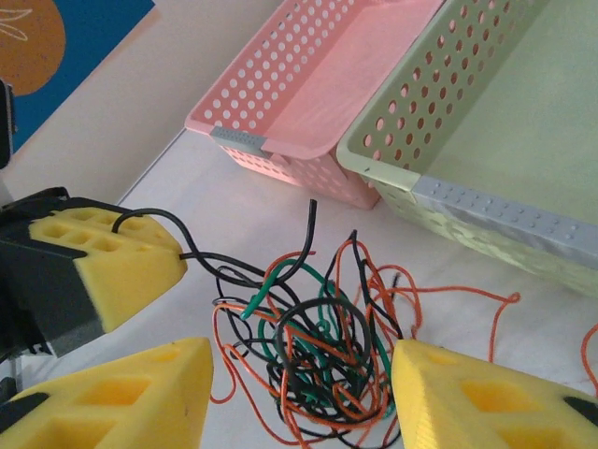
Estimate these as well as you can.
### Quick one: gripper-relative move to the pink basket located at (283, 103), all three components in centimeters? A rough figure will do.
left: 2; up: 0; forward: 39

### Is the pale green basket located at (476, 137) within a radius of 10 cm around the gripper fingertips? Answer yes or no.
No

